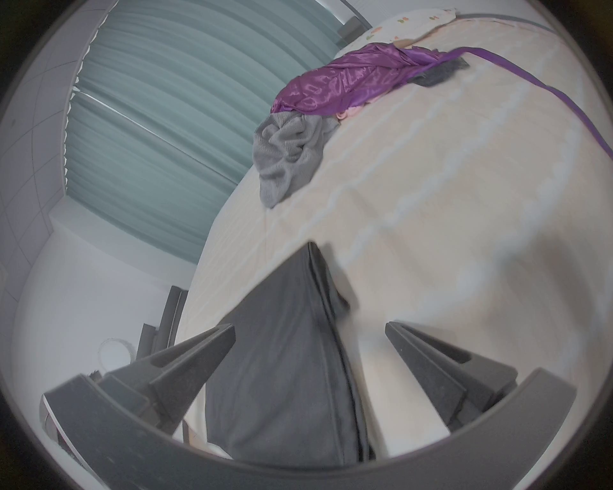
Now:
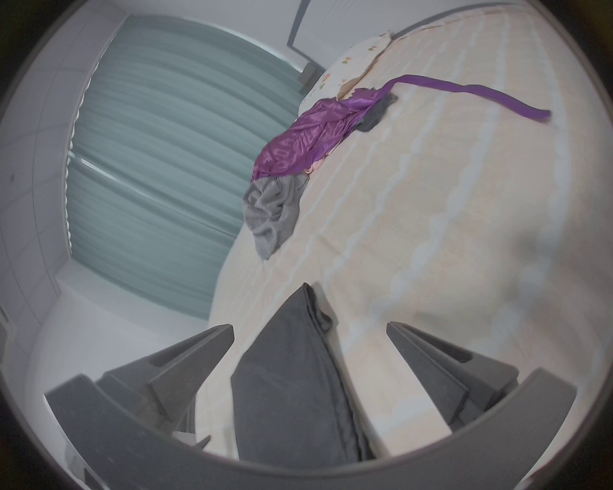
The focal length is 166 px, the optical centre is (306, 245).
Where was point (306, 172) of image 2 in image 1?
[338, 117]
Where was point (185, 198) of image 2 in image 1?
[190, 135]
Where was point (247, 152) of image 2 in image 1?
[267, 97]
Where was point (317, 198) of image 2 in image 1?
[351, 146]
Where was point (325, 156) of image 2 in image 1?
[365, 103]
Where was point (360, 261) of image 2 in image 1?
[416, 230]
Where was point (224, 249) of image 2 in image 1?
[227, 196]
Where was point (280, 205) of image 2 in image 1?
[300, 146]
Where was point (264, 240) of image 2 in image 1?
[272, 185]
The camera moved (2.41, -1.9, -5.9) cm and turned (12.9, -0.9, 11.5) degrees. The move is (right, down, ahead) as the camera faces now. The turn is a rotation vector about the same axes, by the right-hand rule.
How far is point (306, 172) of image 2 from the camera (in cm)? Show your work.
In image 1: (338, 117)
Lens distortion: too large to triangulate
Estimated depth ≈ 40.5 cm
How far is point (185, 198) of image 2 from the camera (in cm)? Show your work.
In image 1: (190, 135)
Lens distortion: too large to triangulate
Estimated depth ≈ 133.9 cm
